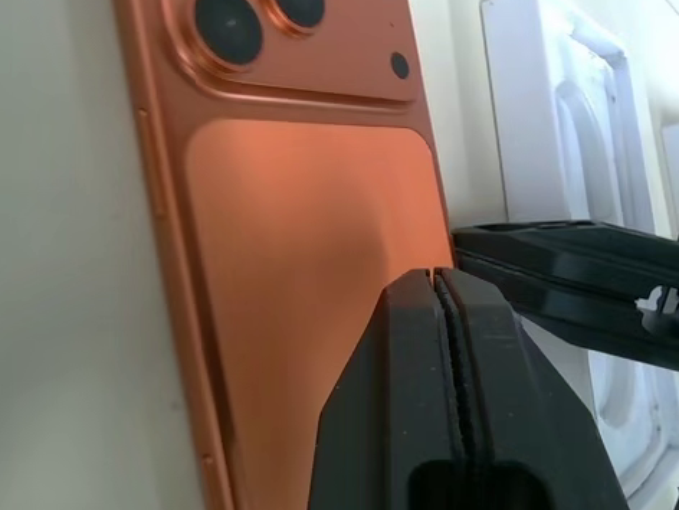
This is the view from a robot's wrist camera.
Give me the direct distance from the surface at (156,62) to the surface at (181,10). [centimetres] ~1.0 cm
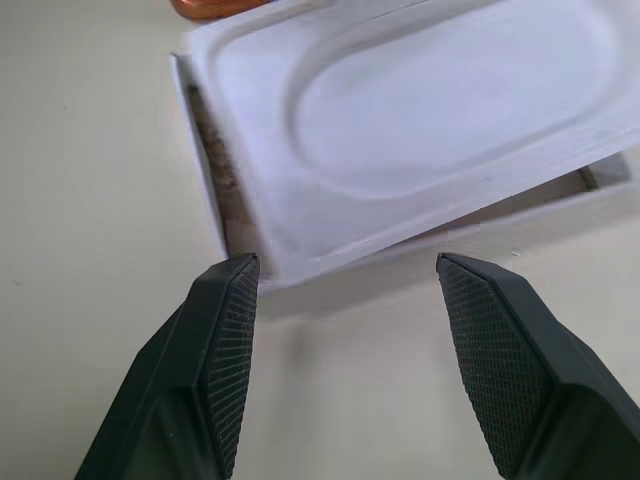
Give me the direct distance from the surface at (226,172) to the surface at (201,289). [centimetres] ~7.4 cm
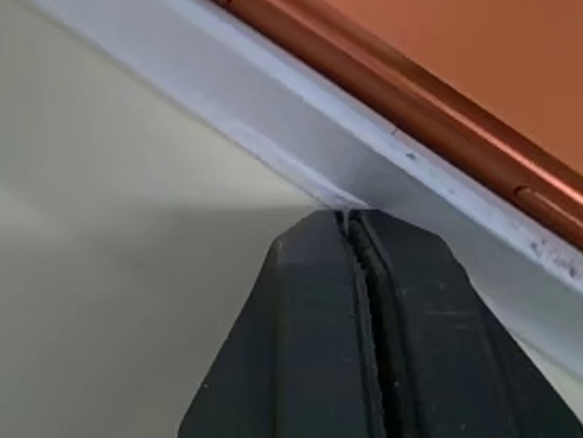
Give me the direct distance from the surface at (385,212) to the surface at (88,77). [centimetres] ~3.9 cm
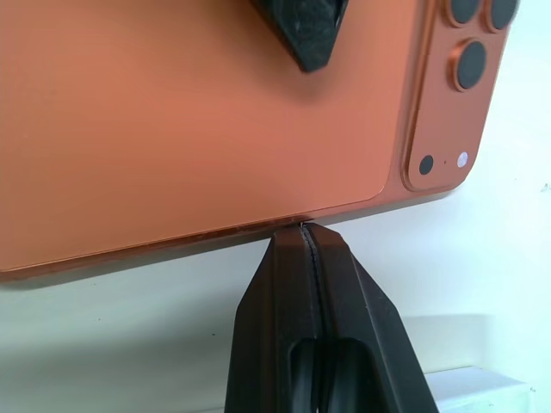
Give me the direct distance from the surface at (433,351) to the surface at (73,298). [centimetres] ~12.1 cm
